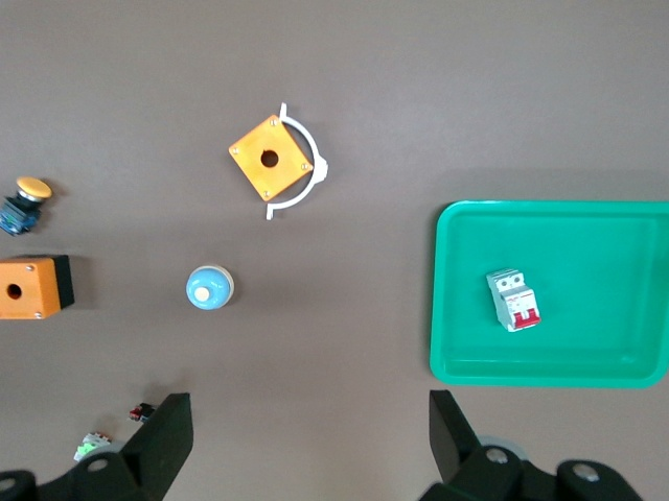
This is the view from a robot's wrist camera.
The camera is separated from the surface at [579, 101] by 52.4 cm.
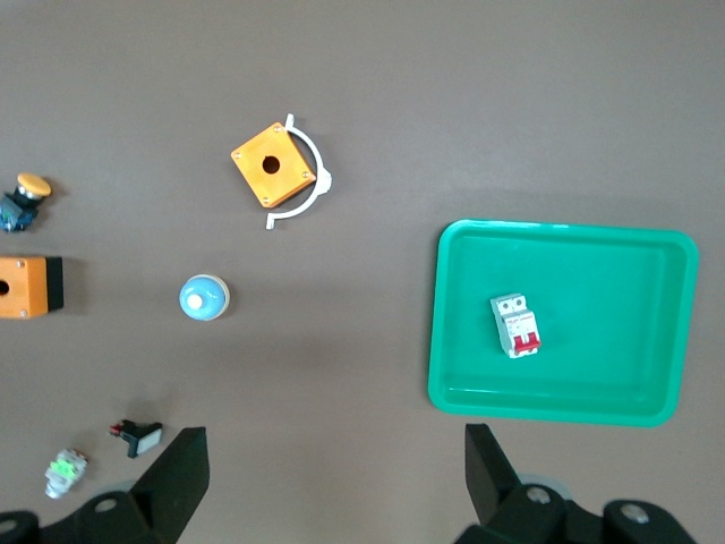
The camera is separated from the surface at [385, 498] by 64.4 cm.
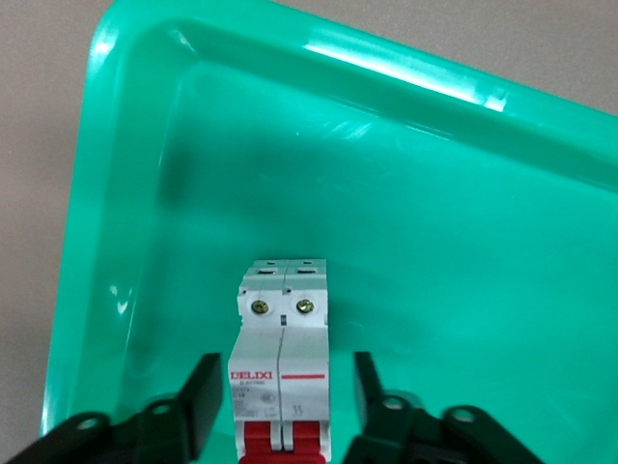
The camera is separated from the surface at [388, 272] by 18.8 cm.
